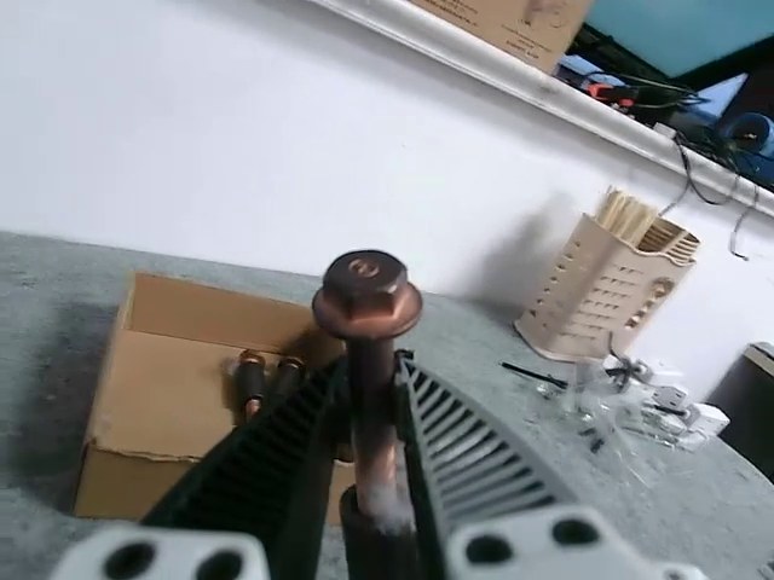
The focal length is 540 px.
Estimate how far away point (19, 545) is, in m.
0.22
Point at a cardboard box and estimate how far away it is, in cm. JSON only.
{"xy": [162, 410], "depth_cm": 31.6}
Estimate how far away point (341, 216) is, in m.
0.53
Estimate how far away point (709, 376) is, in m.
0.90
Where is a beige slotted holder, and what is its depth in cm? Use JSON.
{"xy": [602, 286], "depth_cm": 55.3}
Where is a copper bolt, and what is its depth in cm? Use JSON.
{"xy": [367, 302], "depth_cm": 11.1}
